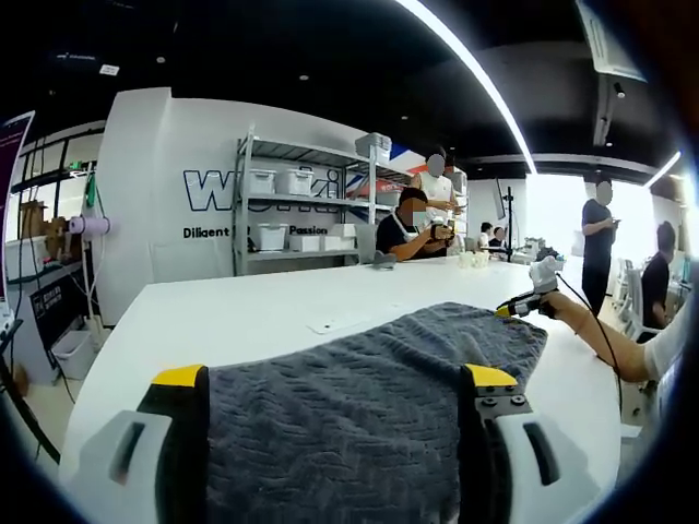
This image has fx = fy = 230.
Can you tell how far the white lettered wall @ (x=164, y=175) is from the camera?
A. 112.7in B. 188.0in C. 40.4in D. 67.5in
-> D
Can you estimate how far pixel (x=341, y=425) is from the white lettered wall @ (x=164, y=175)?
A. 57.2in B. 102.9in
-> B
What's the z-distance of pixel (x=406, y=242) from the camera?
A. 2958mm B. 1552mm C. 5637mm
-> B
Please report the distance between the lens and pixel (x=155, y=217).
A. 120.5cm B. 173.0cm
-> B
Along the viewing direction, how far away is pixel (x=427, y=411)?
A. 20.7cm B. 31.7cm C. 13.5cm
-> A
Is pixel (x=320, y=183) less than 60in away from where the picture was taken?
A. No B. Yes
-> A
